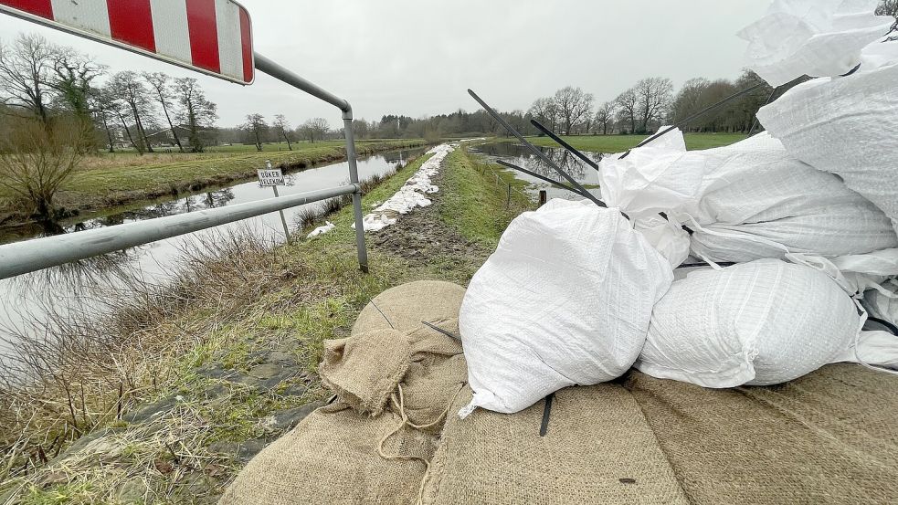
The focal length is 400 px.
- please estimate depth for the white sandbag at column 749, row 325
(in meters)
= 0.609
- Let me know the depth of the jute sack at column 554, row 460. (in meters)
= 0.584
